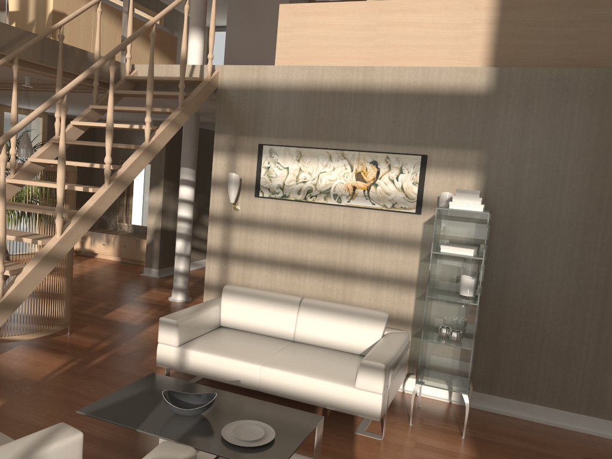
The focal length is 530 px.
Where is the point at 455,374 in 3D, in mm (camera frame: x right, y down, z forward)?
(1153, 1116, 4083)

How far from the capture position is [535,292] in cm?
410

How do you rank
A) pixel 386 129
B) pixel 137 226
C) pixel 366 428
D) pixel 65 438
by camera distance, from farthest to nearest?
pixel 137 226
pixel 386 129
pixel 366 428
pixel 65 438

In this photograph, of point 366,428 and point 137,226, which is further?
point 137,226

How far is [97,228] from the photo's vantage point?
966cm

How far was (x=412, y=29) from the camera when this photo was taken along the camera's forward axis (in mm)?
4501

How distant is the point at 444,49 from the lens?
14.5 ft

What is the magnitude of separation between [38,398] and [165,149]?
15.7ft

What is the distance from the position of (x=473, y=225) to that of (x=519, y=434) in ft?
5.14

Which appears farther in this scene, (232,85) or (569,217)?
(232,85)

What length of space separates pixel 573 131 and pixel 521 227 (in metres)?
0.80

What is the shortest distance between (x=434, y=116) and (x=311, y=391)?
7.72ft

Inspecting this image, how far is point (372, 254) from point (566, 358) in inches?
66.6

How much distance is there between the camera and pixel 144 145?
4.16m

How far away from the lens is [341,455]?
3.37 m

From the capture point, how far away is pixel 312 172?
4688 mm

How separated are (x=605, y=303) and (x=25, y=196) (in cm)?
605

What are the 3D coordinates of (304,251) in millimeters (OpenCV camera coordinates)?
(-13, 196, 4773)

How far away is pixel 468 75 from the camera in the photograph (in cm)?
418

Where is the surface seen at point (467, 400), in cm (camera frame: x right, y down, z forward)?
(113, 120, 371)

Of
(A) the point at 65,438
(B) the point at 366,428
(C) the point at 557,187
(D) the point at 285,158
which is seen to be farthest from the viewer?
(D) the point at 285,158

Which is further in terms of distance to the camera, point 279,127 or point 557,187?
point 279,127

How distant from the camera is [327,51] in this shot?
4781 mm
